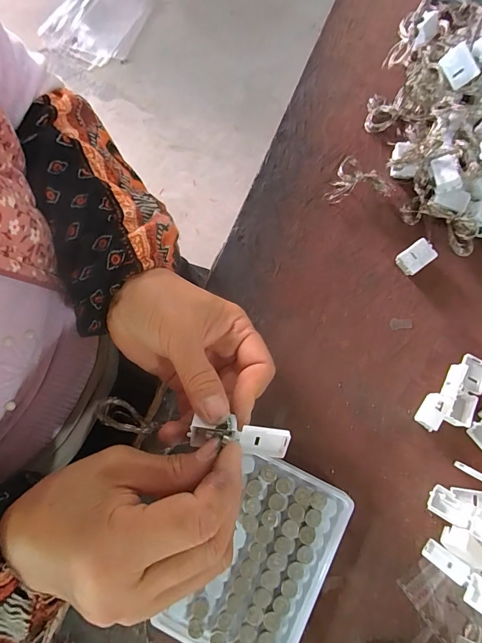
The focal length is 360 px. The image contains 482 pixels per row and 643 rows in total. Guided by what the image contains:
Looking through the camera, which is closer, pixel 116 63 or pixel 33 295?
pixel 33 295

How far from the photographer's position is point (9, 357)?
0.786ft

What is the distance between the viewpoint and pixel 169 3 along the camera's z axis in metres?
1.293

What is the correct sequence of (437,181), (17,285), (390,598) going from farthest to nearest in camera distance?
(437,181) > (390,598) > (17,285)

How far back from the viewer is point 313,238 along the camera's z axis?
1.017ft

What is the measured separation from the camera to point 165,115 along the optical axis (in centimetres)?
117.0

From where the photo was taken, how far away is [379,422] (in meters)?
0.284

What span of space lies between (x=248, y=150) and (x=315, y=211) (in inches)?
37.76

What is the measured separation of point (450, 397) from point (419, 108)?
23.6cm

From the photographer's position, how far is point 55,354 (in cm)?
31.3

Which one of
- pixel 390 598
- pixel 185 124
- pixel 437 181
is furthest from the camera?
pixel 185 124

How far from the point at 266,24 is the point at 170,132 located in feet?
1.691

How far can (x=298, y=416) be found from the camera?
0.286 metres

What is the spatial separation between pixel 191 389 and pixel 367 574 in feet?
0.648

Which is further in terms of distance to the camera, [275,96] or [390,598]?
[275,96]

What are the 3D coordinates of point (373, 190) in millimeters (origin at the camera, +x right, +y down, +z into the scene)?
(112, -111, 308)

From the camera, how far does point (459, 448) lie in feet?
0.911

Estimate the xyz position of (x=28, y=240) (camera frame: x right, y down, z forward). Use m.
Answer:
(-0.131, -0.050, 0.225)

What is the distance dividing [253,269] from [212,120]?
1.091 metres

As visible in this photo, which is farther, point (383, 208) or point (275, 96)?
point (275, 96)

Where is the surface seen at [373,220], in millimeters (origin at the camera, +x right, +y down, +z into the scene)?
(113, -87, 311)

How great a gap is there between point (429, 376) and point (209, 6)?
1.542 metres

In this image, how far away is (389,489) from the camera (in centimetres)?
27.5
